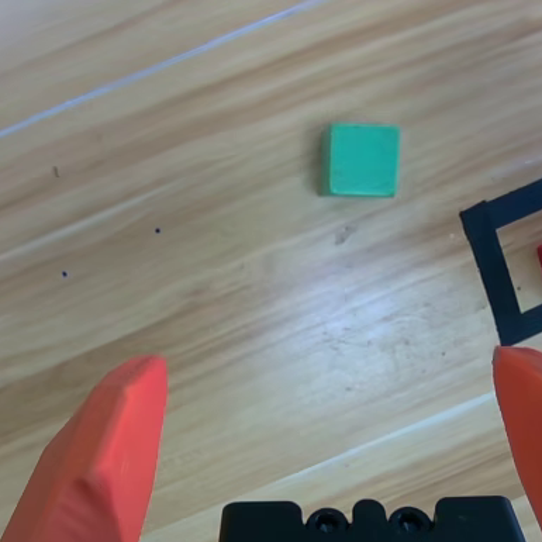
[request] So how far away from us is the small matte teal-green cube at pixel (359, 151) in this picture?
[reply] About 31.7 cm.
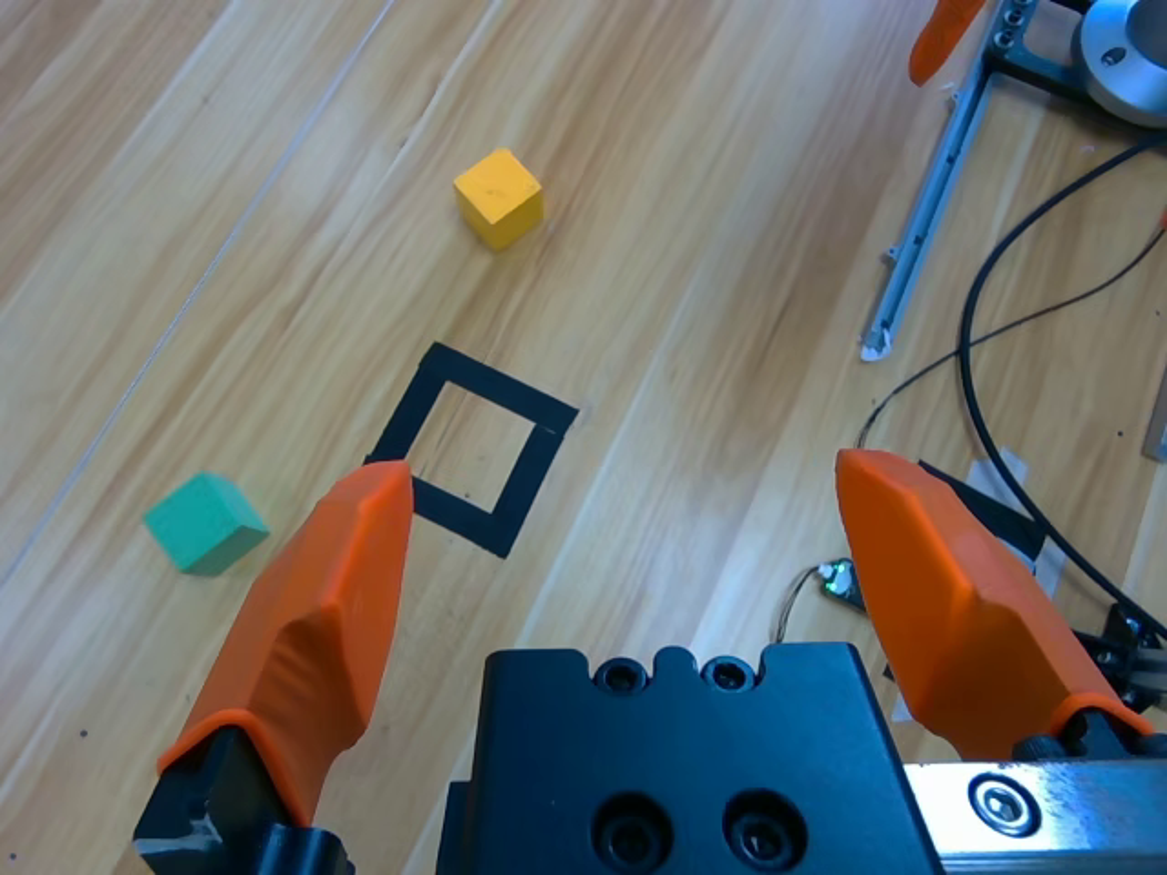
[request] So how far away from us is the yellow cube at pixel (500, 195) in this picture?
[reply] About 43.6 cm.
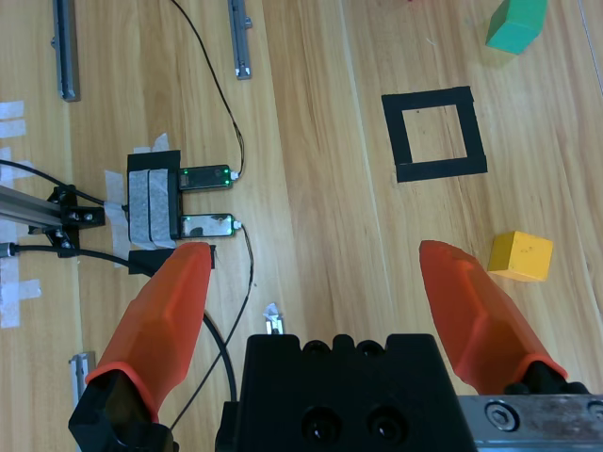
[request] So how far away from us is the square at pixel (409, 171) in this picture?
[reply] About 40.1 cm.
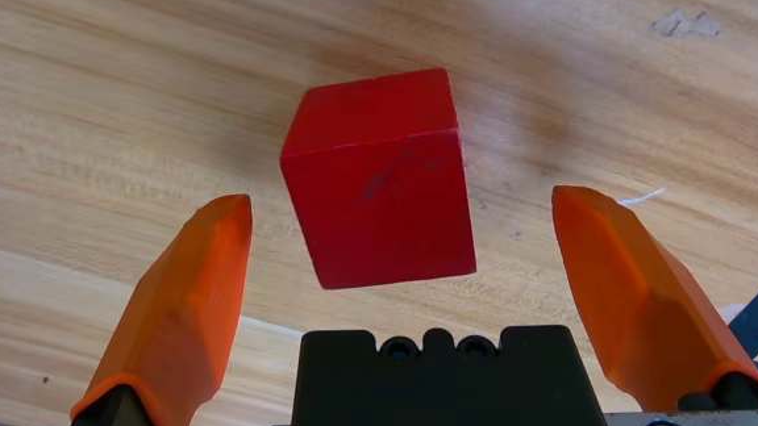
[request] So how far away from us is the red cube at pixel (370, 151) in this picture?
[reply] About 10.8 cm.
